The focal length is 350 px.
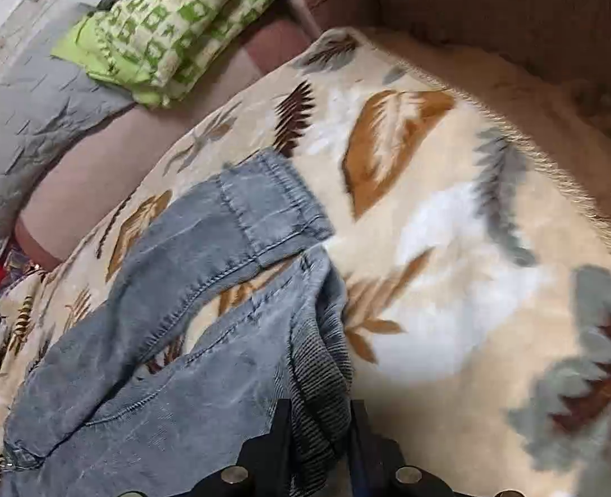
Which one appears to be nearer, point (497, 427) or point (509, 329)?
point (497, 427)

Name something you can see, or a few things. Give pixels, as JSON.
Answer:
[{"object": "ribbed cuff", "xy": [319, 388]}]

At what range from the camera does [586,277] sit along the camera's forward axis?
0.533ft

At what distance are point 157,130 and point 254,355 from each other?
555mm

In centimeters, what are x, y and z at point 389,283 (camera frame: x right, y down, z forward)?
(5.8, 2.3, 23.2)

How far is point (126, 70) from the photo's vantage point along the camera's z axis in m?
0.472

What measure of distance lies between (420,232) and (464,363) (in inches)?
3.95

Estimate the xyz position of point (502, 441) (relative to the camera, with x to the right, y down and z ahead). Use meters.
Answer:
(0.105, 0.097, 0.139)

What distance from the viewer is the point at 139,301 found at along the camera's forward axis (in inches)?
11.69

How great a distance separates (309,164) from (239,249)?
0.407 feet

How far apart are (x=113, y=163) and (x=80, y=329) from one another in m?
0.405

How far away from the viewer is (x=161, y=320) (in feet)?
0.950

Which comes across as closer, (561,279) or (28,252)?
(561,279)

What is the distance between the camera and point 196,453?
194 mm

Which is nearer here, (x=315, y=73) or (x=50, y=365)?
(x=50, y=365)

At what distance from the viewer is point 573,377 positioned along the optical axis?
13.7 centimetres

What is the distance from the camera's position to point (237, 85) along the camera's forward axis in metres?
0.586

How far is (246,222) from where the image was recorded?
312 millimetres
